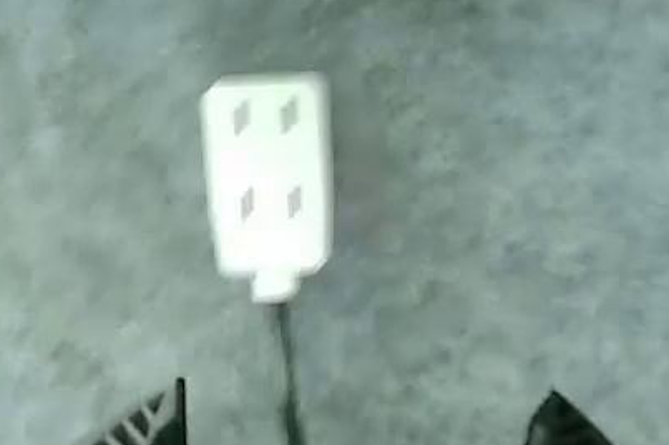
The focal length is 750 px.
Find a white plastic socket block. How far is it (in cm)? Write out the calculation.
Position in the image: (268, 243)
Edges: (208, 191), (331, 184)
Apparent size = sqrt((331 - 208)**2 + (191 - 184)**2) = 123 px
Real size ~ 3.0 cm
Depth = focal length * real size / apparent size = 750 * 3.0 / 123 = 18.3 cm
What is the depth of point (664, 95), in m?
0.180
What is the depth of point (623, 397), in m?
0.215
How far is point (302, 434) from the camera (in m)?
0.219
